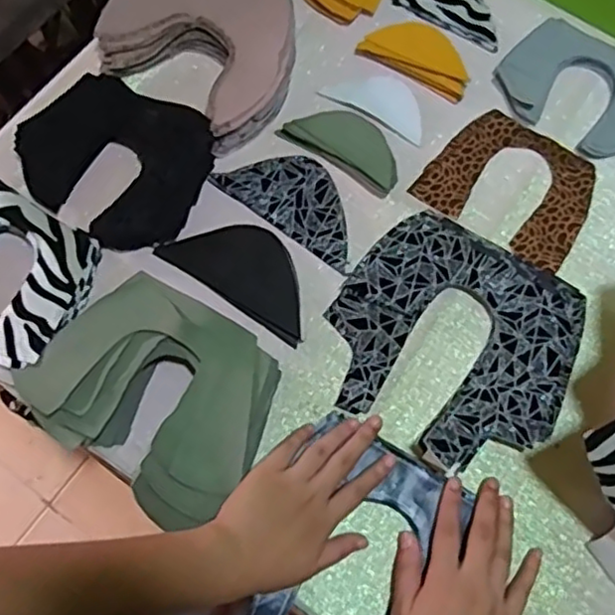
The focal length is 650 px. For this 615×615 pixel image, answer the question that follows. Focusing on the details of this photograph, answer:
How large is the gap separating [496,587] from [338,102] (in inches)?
16.96

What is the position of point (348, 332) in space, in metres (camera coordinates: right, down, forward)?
(0.034, 0.021, 0.547)

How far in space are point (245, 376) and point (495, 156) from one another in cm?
30.8

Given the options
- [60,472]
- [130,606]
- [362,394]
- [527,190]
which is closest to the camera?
[130,606]

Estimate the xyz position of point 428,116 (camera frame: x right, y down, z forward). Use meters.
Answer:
(0.115, -0.181, 0.608)

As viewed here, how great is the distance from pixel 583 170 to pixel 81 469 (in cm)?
101.3

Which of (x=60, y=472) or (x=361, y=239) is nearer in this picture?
(x=361, y=239)

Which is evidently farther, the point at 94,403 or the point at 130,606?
the point at 94,403

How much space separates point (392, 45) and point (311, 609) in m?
0.50

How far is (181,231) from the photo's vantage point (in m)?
0.58

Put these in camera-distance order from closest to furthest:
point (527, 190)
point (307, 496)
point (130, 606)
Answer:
point (130, 606)
point (307, 496)
point (527, 190)

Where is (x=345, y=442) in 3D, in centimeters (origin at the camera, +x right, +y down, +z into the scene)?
(2.9, 10.4, 50.2)

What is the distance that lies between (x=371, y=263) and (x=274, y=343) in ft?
0.35

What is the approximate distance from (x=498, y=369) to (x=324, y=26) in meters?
0.37

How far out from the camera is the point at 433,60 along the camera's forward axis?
61.7 centimetres

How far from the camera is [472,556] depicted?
18.47 inches

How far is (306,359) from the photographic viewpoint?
0.54 meters

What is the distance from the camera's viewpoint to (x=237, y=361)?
0.51 metres

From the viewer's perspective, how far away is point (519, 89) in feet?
1.99

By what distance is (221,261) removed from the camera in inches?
22.58

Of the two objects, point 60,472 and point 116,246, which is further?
point 60,472

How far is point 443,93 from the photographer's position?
61.3 cm

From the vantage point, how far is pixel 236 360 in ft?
1.66
